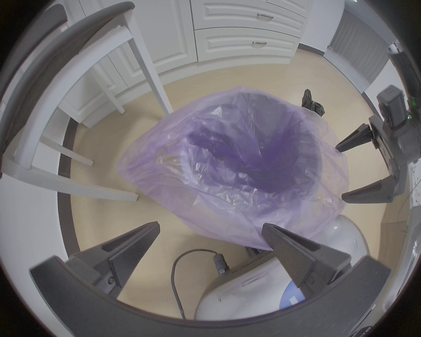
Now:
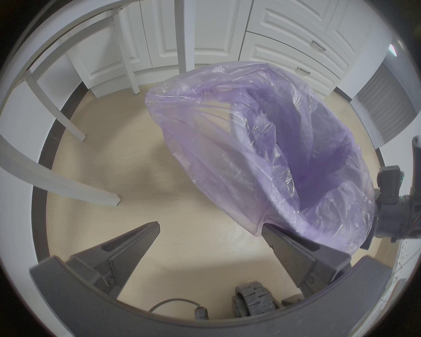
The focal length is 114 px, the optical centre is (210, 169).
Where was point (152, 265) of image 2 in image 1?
[175, 237]
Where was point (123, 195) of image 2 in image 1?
[140, 192]
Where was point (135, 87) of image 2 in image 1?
[120, 108]
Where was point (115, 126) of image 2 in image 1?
[116, 144]
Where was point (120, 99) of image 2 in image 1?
[111, 122]
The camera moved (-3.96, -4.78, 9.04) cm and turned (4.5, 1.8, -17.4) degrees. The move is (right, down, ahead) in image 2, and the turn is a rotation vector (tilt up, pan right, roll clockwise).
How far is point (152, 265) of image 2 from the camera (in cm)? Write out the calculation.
Match in image 1: (175, 237)
Lens distortion: too large to triangulate
Depth by eye ≈ 22.0 cm
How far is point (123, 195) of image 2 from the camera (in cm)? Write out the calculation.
Match in image 1: (140, 192)
Lens distortion: too large to triangulate
Depth by eye ≈ 27.8 cm
